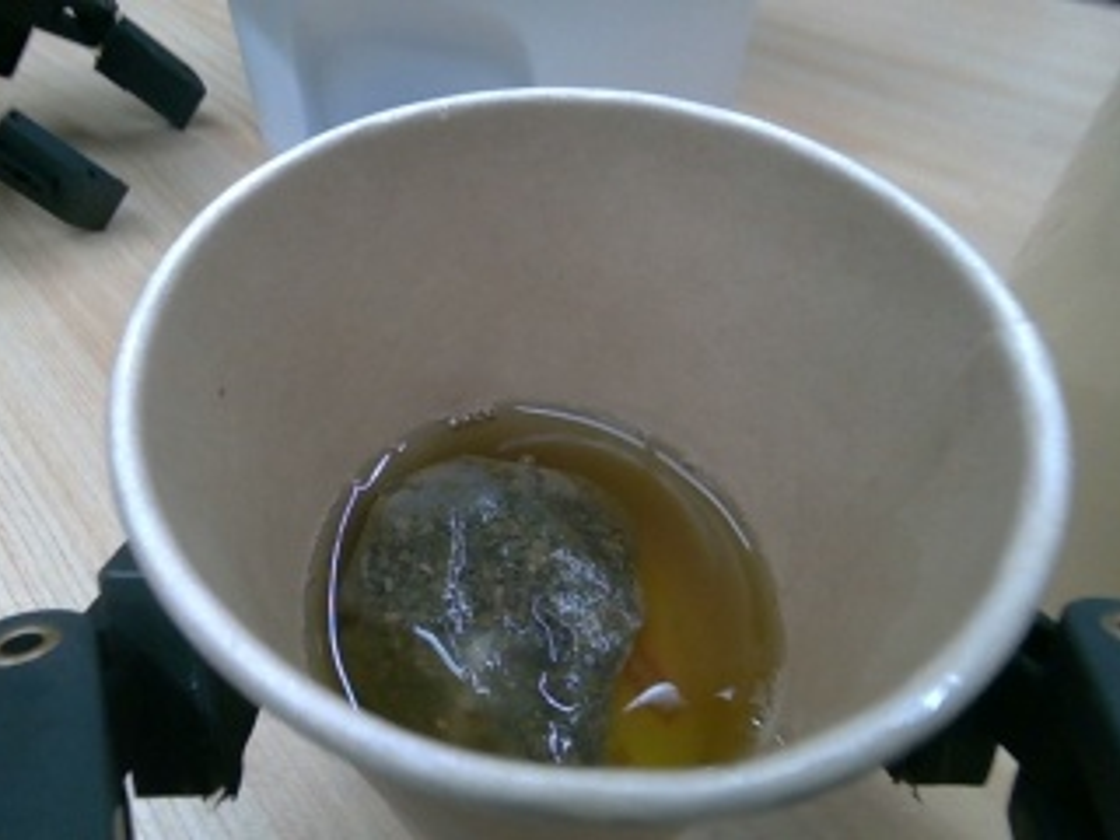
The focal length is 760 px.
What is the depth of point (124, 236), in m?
0.260
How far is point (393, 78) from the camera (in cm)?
21.9
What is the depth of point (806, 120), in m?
0.311
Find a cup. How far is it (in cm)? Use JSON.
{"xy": [348, 61], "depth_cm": 22.0}
